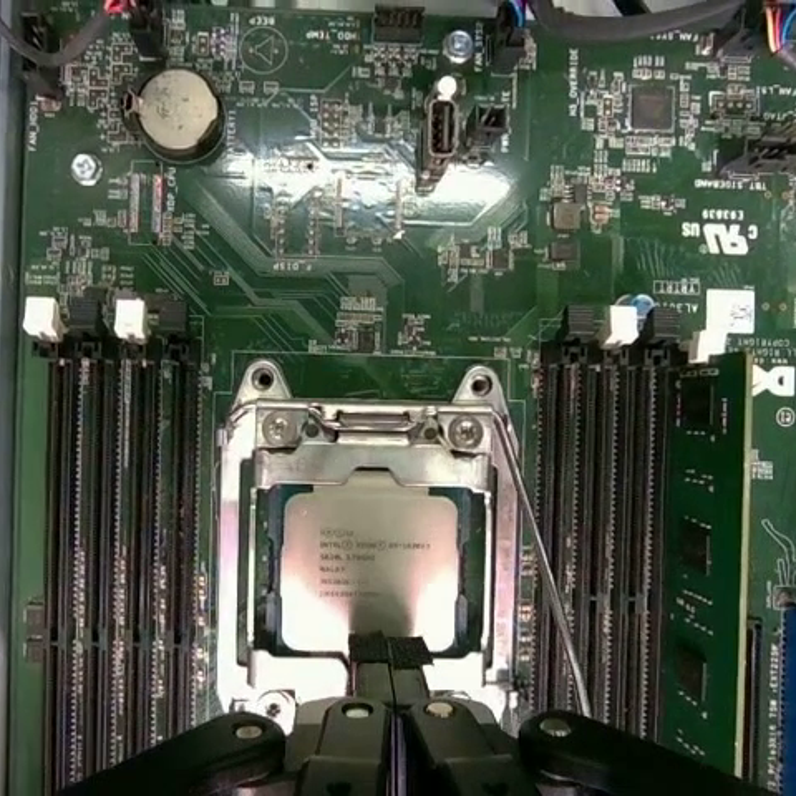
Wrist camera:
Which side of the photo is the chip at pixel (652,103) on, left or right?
right
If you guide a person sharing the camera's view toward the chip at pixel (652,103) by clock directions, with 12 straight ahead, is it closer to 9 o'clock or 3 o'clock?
3 o'clock
